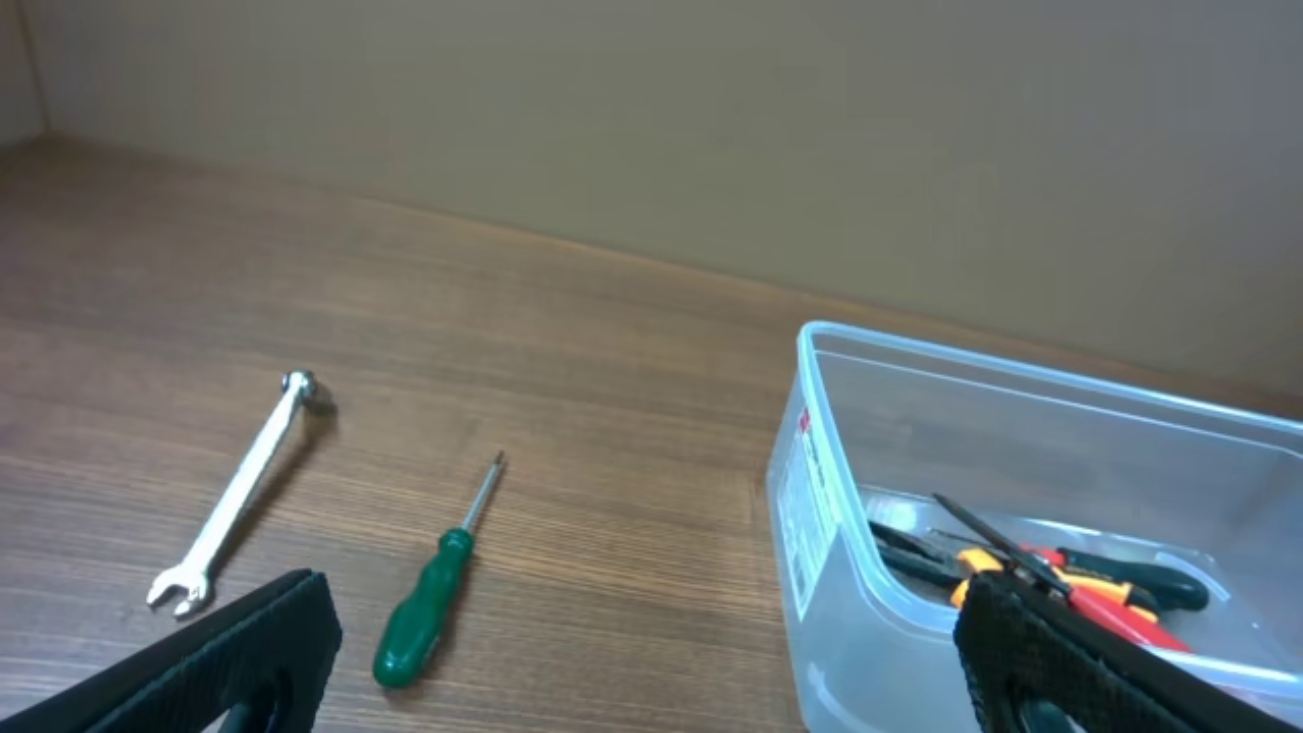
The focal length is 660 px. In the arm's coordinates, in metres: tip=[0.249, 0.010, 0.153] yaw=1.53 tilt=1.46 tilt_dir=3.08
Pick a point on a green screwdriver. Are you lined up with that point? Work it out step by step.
Green screwdriver: pixel (418, 619)
Going straight down, the gripper lands: below the image
Gap right in the image ≈ -0.058 m
Gap up in the image ≈ 0.097 m
Image right, in the arm's axes = (cos(yaw), sin(yaw)) = (cos(1.53), sin(1.53)) = (0.041, 0.999)
Image up, in the arm's axes = (-sin(yaw), cos(yaw)) = (-0.999, 0.041)
Move = gap right × image right + gap up × image up = -0.058 × (0.041, 0.999) + 0.097 × (-0.999, 0.041) = (-0.099, -0.054) m
New position = tip + move = (0.249, 0.010) + (-0.099, -0.054) = (0.150, -0.044) m
Length of the move = √((-0.099)² + (-0.054)²) = 0.113 m
Lined up (within 0.02 m)? 0.113 ≥ 0.02, so no
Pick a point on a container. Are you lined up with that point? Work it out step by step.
Container: pixel (1124, 471)
Going straight down, the gripper lands: below the image
Gap right in the image ≈ 0.303 m
Gap up in the image ≈ 0.225 m
Image right, in the arm's axes = (cos(yaw), sin(yaw)) = (cos(1.53), sin(1.53)) = (0.041, 0.999)
Image up, in the arm's axes = (-sin(yaw), cos(yaw)) = (-0.999, 0.041)
Move = gap right × image right + gap up × image up = 0.303 × (0.041, 0.999) + 0.225 × (-0.999, 0.041) = (-0.212, 0.312) m
New position = tip + move = (0.249, 0.010) + (-0.212, 0.312) = (0.037, 0.322) m
Length of the move = √((-0.212)² + 0.312²) = 0.377 m
Lined up (within 0.02 m)? 0.377 ≥ 0.02, so no
